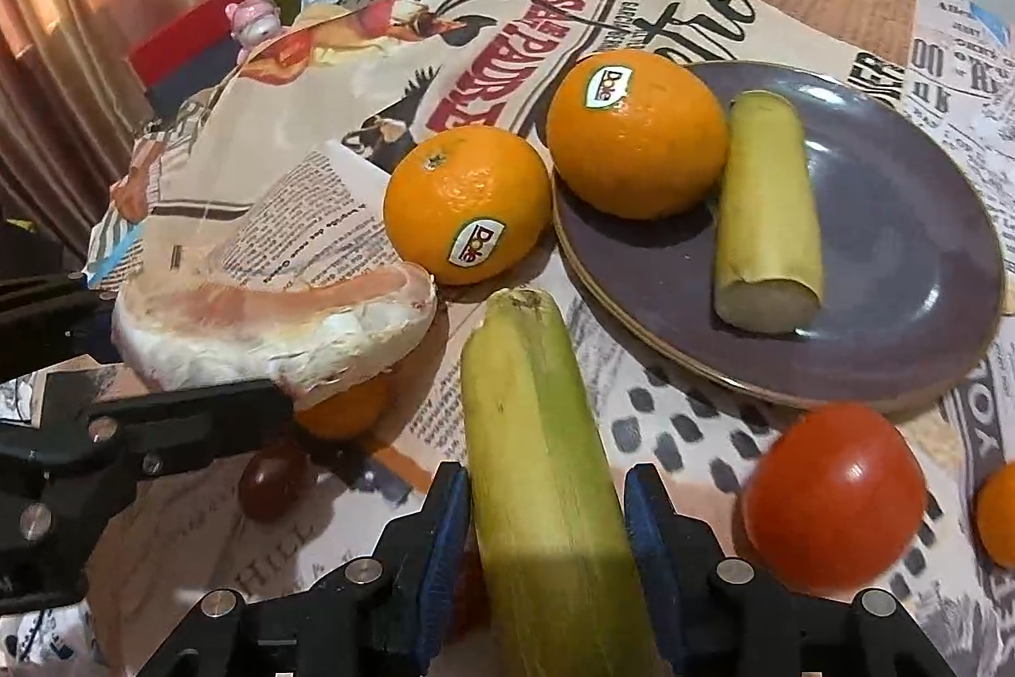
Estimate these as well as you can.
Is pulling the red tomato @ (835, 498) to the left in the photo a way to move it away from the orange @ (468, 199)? No.
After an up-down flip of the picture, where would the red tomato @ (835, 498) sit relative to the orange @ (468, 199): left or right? Right.
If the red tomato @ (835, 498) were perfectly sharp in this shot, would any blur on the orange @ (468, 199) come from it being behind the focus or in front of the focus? Behind the focus.
